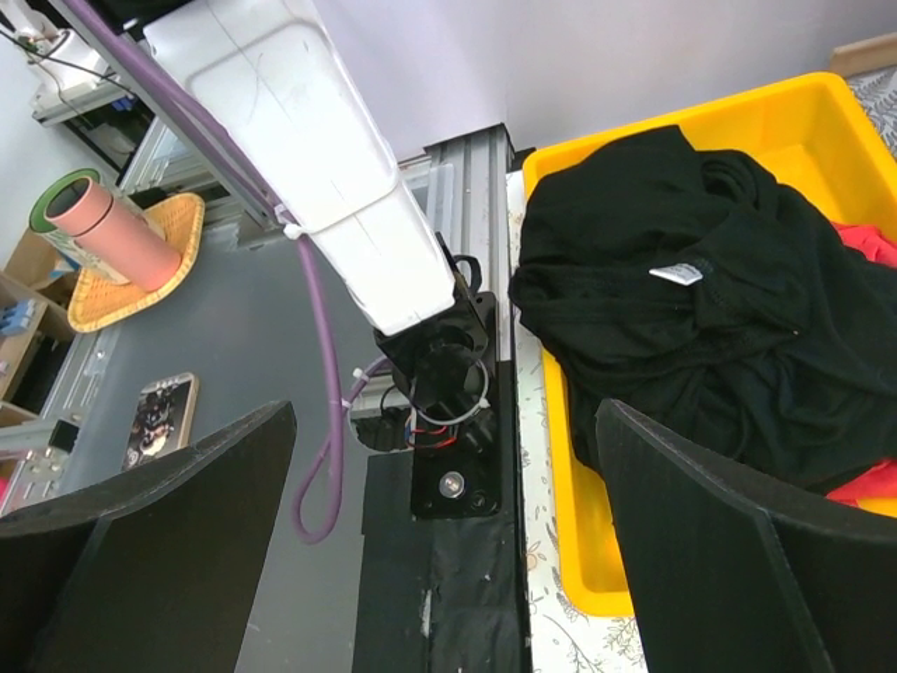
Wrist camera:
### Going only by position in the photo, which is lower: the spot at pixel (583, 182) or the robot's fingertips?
the robot's fingertips

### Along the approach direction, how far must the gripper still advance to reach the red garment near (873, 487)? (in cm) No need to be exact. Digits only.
5

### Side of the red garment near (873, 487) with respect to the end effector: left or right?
right

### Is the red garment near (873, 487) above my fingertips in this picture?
no

